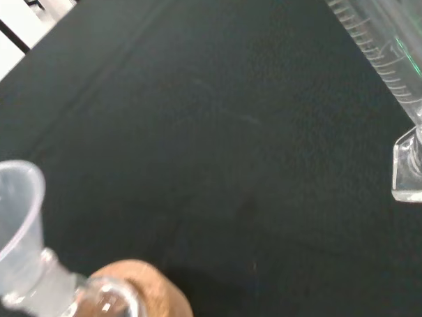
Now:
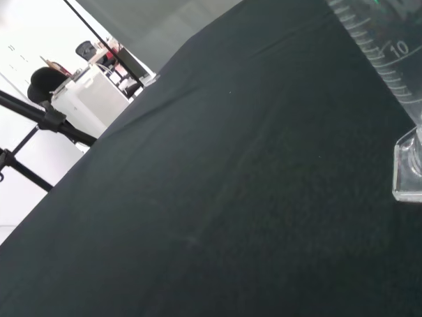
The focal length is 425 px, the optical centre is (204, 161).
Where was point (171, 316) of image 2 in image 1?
[245, 171]
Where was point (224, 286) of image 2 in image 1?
[290, 156]
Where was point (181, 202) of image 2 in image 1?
[229, 87]
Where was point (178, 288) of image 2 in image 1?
[246, 153]
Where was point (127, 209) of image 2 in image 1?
[166, 83]
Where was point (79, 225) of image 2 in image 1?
[106, 87]
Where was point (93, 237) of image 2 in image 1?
[131, 101]
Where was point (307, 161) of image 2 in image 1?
[353, 75]
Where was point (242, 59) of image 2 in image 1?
out of view
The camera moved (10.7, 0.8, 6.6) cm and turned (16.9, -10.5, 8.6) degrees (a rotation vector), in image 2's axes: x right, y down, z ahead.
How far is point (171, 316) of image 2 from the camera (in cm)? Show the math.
In image 1: (245, 171)
Lens distortion: small
Without the rotation = (245, 171) rotated by (-16.9, 10.5, -8.6) degrees = (342, 291)
Shift in x = 342 − 171 = 171 px
Pixels from centre = 342 − 204 = 138 px
Depth = (focal length × move right − pixels from centre × move ahead) / shift = (425 × 10.7 − 138 × 6.6) / 171 = (4547.5 − 910.8) / 171 = 3636.7 / 171 = 21.3 cm
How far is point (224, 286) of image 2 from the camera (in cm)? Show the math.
In image 1: (290, 156)
Lens distortion: small
Without the rotation = (290, 156) rotated by (-16.9, 10.5, -8.6) degrees = (389, 267)
Shift in x = 389 − 224 = 165 px
Pixels from centre = 389 − 204 = 185 px
Depth = (focal length × move right − pixels from centre × move ahead) / shift = (425 × 10.7 − 185 × 6.6) / 165 = (4547.5 − 1221) / 165 = 3326.5 / 165 = 20.2 cm
